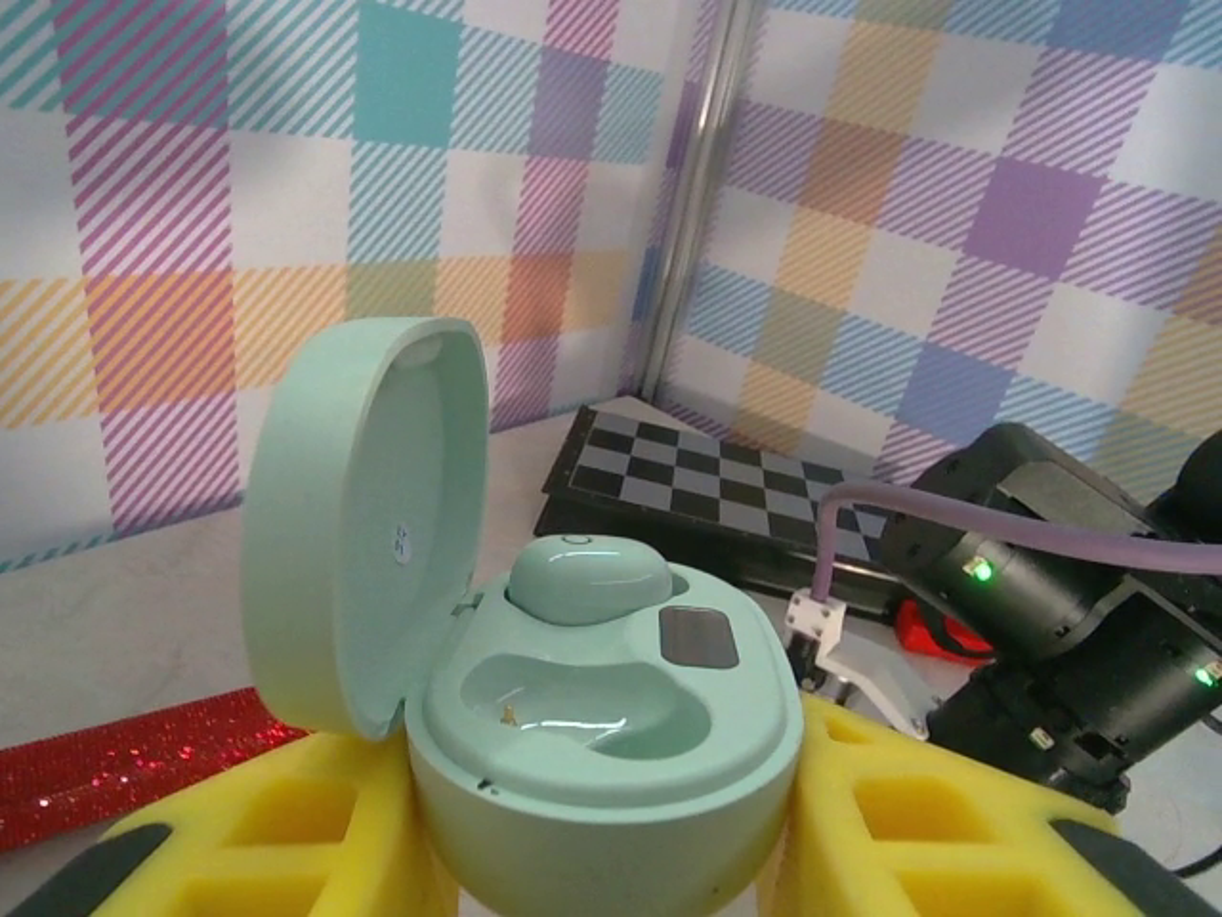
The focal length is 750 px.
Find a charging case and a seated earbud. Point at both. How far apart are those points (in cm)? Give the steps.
Charging case: at (604, 759), depth: about 6.3 cm
Seated earbud: at (579, 581), depth: about 8.9 cm
Gap in the image plane: about 1.1 cm
Depth gap = 8.9 - 6.3 = 2.6 cm
Distance = sqrt(gap in the image plane^2 + depth gap^2) = sqrt(1.1^2 + 2.6^2) = 2.8 cm
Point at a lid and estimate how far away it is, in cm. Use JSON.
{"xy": [319, 507], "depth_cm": 5.6}
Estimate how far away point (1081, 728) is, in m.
0.266
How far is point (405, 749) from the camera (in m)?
0.072
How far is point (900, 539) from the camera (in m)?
0.279
